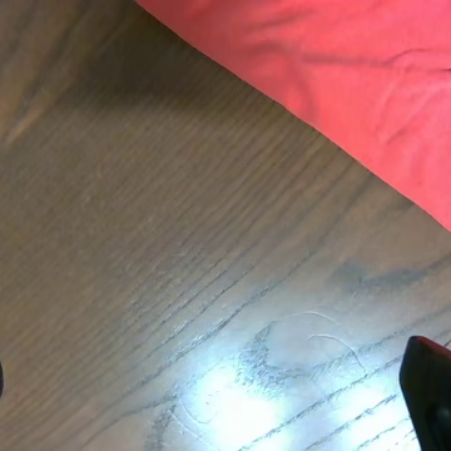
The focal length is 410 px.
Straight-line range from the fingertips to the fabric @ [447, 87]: 20 centimeters.
